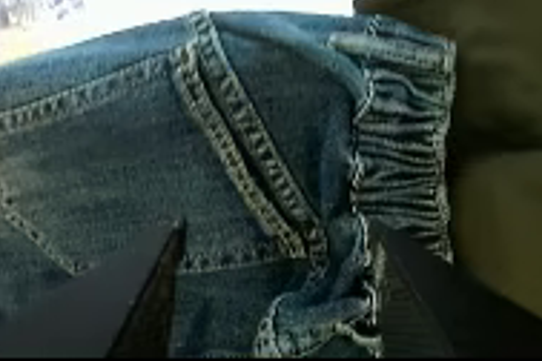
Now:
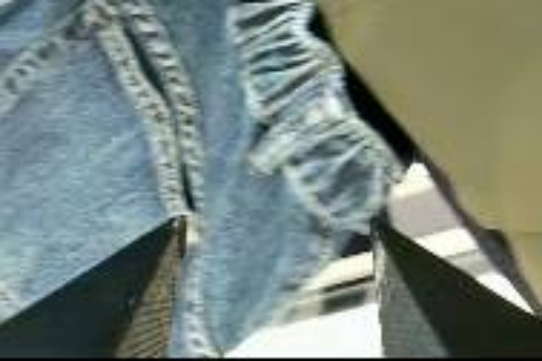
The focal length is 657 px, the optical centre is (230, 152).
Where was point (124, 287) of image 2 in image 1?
on the gripper
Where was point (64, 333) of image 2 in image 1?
on the gripper
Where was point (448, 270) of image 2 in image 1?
on the gripper
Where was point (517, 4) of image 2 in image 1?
out of view
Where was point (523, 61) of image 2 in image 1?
out of view
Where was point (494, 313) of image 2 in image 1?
on the gripper
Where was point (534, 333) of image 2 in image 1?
on the gripper
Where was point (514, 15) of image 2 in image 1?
out of view
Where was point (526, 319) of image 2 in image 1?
on the gripper
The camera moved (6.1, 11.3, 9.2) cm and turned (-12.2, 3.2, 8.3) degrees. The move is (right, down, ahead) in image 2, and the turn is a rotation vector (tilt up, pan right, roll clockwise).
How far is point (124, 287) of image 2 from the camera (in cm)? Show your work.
In image 1: it moves with the camera, so can't triangulate
Depth by eye: about 12.9 cm
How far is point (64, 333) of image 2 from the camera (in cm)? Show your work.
In image 1: it moves with the camera, so can't triangulate
Depth by eye: about 10.9 cm
